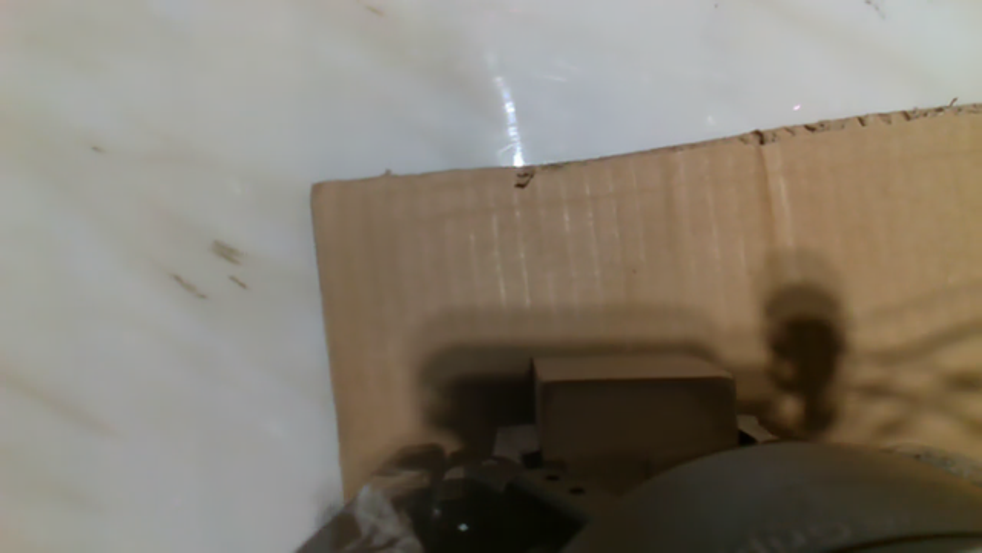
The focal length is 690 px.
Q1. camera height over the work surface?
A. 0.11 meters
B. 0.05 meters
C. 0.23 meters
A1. C

